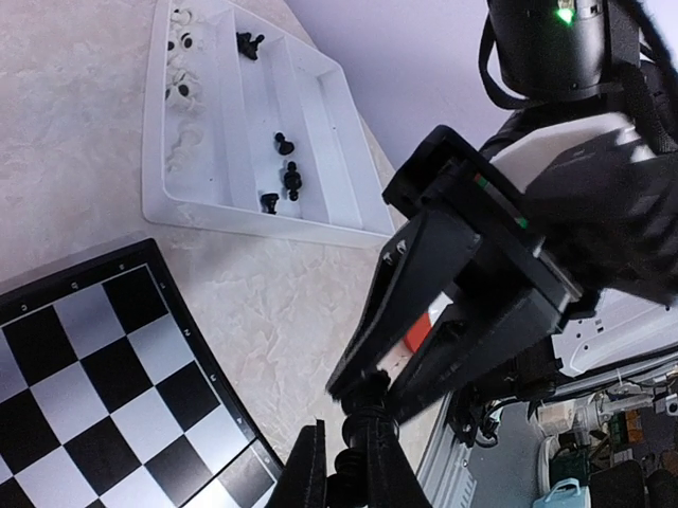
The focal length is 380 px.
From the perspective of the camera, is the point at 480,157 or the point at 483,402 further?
the point at 483,402

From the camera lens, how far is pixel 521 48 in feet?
0.43

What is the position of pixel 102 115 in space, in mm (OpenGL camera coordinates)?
(-174, 102, -223)

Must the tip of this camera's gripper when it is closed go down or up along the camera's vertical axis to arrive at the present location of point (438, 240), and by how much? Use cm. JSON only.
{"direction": "up", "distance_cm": 5.5}

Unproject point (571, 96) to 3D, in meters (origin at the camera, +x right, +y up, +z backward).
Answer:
(0.103, 0.070, -0.134)

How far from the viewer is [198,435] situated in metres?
0.19

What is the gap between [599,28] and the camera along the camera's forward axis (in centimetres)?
11.0

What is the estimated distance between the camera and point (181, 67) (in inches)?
11.09

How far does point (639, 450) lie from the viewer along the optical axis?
2327 mm

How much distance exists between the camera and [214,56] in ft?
1.08

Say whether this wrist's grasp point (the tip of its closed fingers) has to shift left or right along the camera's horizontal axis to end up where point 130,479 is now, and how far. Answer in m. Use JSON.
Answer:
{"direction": "left", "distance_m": 0.108}

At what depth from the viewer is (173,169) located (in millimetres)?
251

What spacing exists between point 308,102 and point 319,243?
0.20 metres

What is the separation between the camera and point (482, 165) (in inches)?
4.87

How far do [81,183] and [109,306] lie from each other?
8.7cm

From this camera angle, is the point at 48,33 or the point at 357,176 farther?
the point at 357,176

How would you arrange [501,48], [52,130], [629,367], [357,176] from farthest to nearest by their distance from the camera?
[629,367], [357,176], [52,130], [501,48]

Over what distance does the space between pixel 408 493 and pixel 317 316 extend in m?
0.27

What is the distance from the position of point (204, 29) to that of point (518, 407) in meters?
0.79

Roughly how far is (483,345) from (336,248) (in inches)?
10.59

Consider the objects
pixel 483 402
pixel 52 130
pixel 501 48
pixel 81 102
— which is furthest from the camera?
pixel 483 402

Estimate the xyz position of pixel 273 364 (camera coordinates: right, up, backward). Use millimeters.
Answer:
(-50, -82, -269)

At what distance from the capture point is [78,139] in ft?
0.67

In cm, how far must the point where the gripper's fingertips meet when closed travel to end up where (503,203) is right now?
9.3

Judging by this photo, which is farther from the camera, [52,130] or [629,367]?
[629,367]

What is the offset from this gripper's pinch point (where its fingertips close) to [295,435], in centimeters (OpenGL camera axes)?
(-3.5, -8.5, -16.3)

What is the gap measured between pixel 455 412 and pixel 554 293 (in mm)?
369
